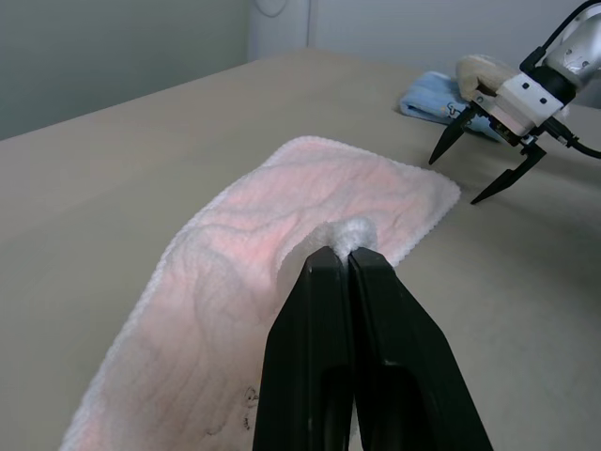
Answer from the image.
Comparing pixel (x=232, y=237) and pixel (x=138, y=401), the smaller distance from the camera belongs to pixel (x=138, y=401).
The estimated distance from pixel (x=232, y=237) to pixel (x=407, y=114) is 383 millimeters.
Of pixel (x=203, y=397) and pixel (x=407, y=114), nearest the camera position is pixel (x=203, y=397).
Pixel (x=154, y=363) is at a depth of 223 millimeters.
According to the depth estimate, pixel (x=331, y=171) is 403 millimeters from the camera.
